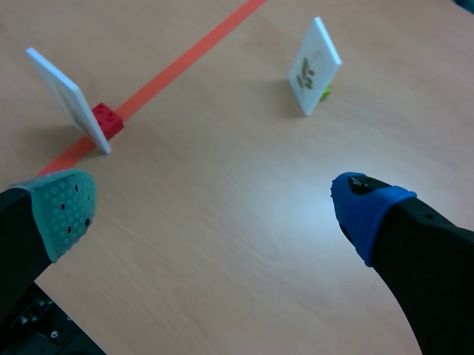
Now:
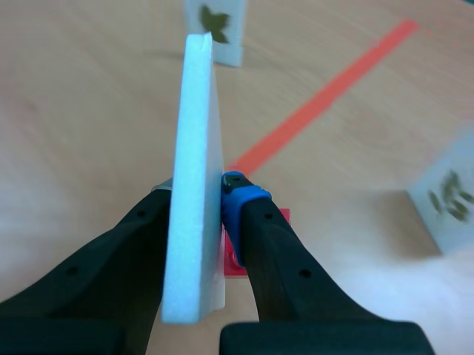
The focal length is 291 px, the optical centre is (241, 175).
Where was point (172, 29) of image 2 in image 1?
out of view
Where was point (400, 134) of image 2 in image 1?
[289, 43]
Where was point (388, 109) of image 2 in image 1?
[283, 25]
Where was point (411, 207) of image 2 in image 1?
[290, 89]
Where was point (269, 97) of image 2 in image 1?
[195, 16]
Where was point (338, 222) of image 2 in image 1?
[242, 99]
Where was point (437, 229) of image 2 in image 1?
[301, 100]
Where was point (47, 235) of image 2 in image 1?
[37, 114]
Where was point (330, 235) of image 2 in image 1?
[236, 107]
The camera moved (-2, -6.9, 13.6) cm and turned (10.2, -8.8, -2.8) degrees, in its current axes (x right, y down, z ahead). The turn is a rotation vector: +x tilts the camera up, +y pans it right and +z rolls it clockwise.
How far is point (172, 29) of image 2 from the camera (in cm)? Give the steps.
In image 1: out of view, so can't triangulate
Estimated depth ≈ 37.8 cm
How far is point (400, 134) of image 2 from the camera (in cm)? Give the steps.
In image 1: (289, 43)
Lens distortion: small
With the camera's turn undone = (289, 43) rotated by (-10.2, 8.8, 2.8) degrees = (337, 101)
Parallax in x = 337 - 400 = -63 px
Pixels from centre = 337 - 241 = 96 px
Depth = (focal length × move right - pixels from centre × move ahead) / parallax = (291 × (-2) - 96 × 13.6) / (-63) = (-582 - 1305.6) / (-63) = -1887.6 / (-63) = 30.0 cm
